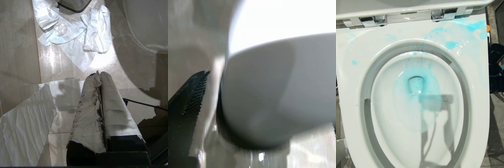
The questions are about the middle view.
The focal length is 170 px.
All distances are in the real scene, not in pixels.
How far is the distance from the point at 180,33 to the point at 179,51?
38 millimetres

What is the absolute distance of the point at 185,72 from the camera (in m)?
0.292

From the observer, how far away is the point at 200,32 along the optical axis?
0.326 metres

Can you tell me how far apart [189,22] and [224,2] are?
86 millimetres

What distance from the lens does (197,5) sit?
34.7cm

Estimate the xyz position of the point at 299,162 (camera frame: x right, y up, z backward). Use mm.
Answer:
(76, -125, -271)

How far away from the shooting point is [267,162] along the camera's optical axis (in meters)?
0.263

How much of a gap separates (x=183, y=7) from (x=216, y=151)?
0.280 meters

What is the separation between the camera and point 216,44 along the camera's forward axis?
0.323 meters

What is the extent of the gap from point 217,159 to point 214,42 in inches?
8.05

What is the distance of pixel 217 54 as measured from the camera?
316mm

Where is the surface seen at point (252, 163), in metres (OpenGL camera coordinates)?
(0.000, -0.121, -0.257)

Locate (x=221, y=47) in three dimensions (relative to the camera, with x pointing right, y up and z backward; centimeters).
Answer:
(-5.8, 6.9, -32.3)

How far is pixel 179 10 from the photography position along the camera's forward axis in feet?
1.101

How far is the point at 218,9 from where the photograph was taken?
352 millimetres

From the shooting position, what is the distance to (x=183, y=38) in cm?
31.6
